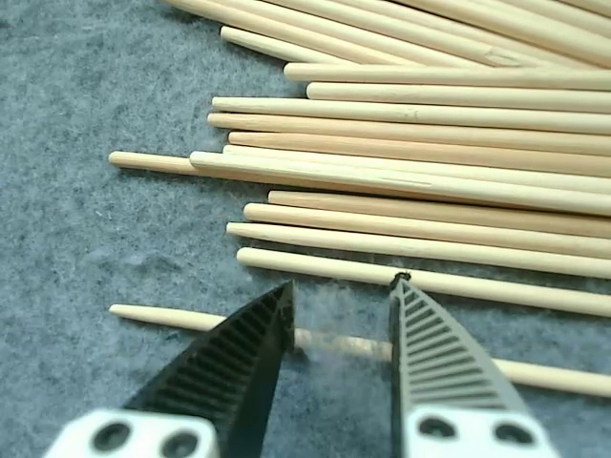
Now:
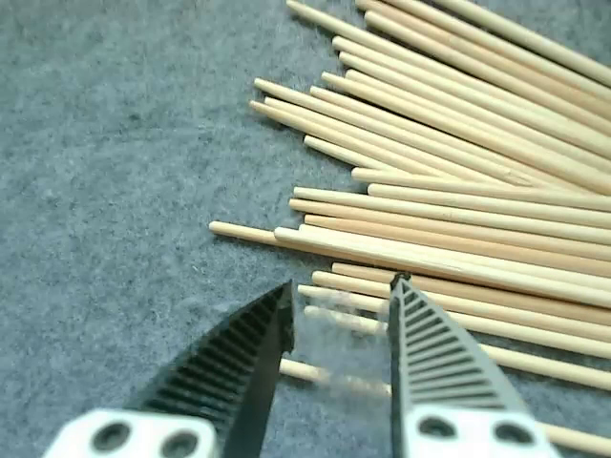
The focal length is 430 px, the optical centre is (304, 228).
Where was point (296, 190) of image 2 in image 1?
[216, 101]
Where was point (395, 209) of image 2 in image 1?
[344, 114]
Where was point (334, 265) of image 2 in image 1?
[271, 194]
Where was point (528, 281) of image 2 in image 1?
[516, 191]
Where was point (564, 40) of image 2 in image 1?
out of view
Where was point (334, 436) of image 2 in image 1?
[287, 401]
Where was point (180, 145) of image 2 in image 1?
[65, 56]
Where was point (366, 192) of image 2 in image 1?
[305, 95]
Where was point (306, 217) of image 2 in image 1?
[232, 135]
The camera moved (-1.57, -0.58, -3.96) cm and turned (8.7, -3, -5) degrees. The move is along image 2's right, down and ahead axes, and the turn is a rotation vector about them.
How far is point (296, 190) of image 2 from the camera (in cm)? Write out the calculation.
In image 1: (216, 101)
Lens distortion: small
With the camera's turn undone = (216, 101) rotated by (-8.7, 3, 5) degrees = (250, 164)
Shift in x = 250 − 296 = -46 px
Pixels from centre = 250 − 304 = -54 px
Depth = (focal length × move right − pixels from centre × move ahead) / shift = (430 × (-1.57) − (-54) × (-3.96)) / (-46) = (-675.1 − 213.84) / (-46) = -888.94 / (-46) = 19.3 cm
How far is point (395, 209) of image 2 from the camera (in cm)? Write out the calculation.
In image 1: (344, 114)
Lens distortion: small
With the camera's turn undone = (344, 114) rotated by (-8.7, 3, 5) degrees = (372, 186)
Shift in x = 372 − 395 = -23 px
Pixels from centre = 372 − 304 = 68 px
Depth = (focal length × move right − pixels from centre × move ahead) / shift = (430 × (-1.57) − 68 × (-3.96)) / (-23) = (-675.1 − (-269.28)) / (-23) = -405.82 / (-23) = 17.6 cm
